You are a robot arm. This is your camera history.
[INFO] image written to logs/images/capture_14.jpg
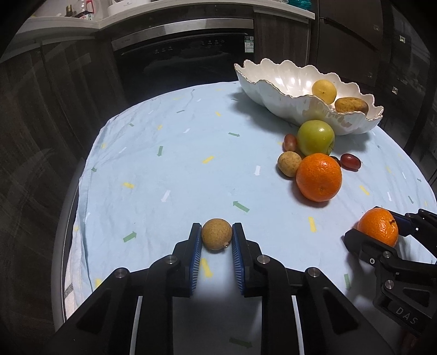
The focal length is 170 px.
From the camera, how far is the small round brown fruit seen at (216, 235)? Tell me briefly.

Maybe 4.2 inches.

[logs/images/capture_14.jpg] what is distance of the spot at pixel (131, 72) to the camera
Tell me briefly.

Estimated at 20.0 inches.

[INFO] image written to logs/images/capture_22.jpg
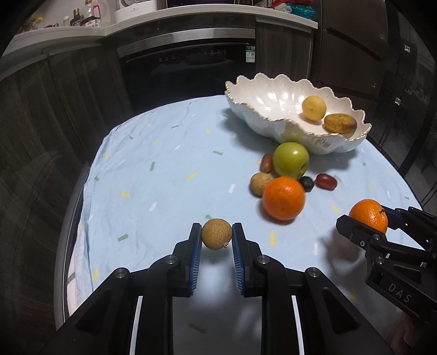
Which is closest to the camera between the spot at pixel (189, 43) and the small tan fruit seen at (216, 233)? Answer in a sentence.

It looks like the small tan fruit seen at (216, 233) is nearer.

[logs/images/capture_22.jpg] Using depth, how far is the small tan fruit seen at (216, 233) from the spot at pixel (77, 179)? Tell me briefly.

Straight line: 15.2 inches.

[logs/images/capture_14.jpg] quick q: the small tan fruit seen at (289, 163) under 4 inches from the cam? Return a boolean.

False

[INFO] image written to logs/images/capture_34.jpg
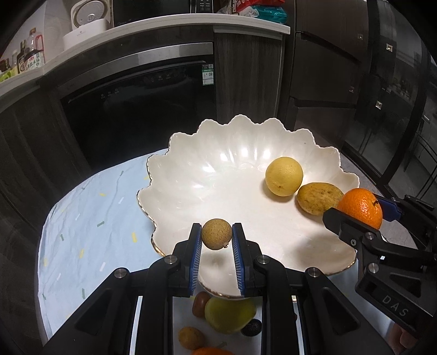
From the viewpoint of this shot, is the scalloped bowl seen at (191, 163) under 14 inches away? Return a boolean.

True

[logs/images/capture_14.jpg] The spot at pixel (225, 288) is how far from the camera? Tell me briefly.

4.0 inches or so.

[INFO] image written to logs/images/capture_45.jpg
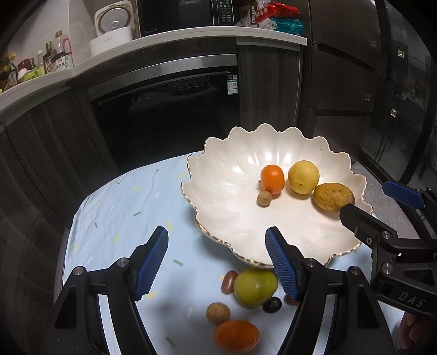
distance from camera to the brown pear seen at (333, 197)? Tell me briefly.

Roughly 8.1 inches from the viewpoint.

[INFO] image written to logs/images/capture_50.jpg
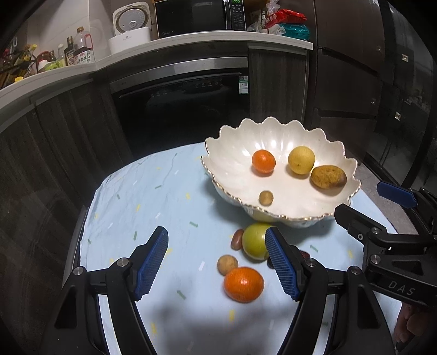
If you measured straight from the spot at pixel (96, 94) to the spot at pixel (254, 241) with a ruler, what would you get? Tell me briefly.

I get 28.9 inches.

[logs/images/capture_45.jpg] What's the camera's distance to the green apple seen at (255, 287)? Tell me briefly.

About 5.6 inches from the camera.

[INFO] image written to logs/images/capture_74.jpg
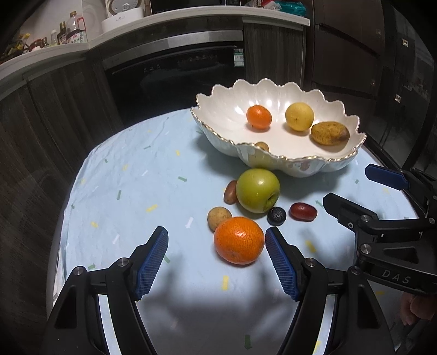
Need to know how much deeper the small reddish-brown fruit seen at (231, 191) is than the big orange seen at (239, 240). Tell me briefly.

About 2.6 inches.

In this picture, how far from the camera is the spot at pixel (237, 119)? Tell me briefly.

12.3 inches.

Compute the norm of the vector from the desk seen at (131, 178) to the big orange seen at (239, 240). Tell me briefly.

Looks like 7.8 inches.

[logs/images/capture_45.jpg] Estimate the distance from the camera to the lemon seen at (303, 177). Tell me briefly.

Around 9.1 inches.

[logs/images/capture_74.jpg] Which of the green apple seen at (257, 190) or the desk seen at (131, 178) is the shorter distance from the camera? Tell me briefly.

It's the green apple.

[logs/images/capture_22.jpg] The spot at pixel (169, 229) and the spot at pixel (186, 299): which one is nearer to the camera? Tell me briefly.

Closer: the spot at pixel (186, 299)

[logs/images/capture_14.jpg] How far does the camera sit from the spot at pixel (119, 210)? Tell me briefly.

5.8 inches, roughly.

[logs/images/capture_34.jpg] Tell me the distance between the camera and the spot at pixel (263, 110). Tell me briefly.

Depth: 29.2 inches.

